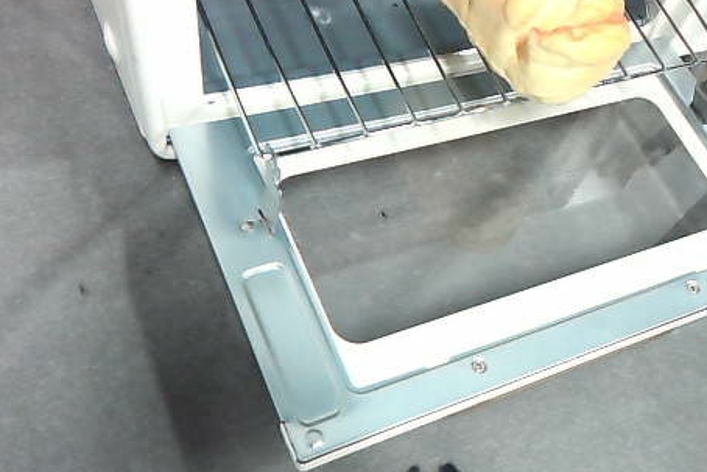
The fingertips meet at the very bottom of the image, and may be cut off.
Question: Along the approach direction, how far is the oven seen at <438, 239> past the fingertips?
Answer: It's 9.7 inches.

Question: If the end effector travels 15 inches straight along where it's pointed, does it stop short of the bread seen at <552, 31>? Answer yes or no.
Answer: No

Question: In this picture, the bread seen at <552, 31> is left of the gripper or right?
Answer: Going by the photo, right.

